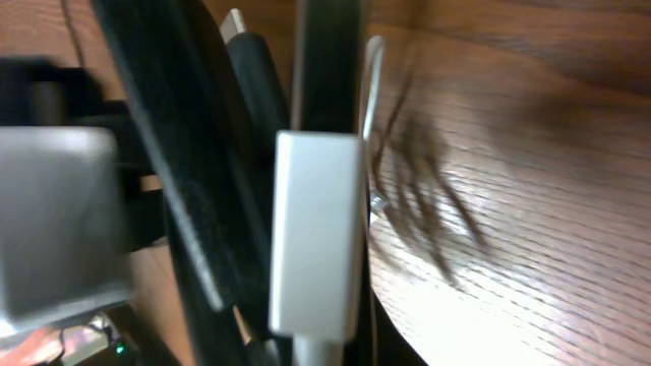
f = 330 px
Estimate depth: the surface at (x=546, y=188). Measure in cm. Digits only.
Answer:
12.0
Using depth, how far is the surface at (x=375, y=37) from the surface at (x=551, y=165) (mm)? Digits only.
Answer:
89
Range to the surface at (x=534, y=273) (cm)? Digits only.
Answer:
12.9
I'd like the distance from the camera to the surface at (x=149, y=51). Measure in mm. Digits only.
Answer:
62
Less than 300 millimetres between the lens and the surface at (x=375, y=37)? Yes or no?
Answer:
Yes.
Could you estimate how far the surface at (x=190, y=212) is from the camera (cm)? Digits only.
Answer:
6.5
